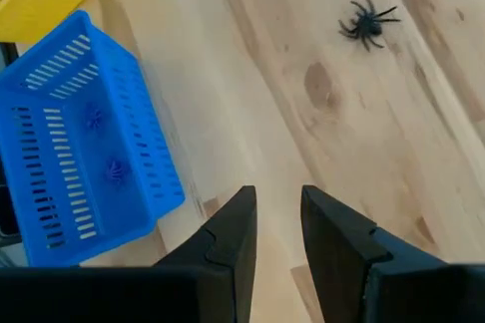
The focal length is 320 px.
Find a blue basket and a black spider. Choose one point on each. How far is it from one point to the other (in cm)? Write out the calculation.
Blue basket: pixel (96, 184), depth ≈ 27.6 cm
Black spider: pixel (368, 29), depth ≈ 19.8 cm
Gap in the image plane ≈ 23.1 cm
Depth gap = 27.6 − 19.8 = 7.8 cm
Distance = √(gap in the image plane² + depth gap²) = √(23.1² + 7.8²) = 24.4 cm
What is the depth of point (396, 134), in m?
0.192
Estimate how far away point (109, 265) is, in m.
0.272
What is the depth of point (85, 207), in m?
0.271
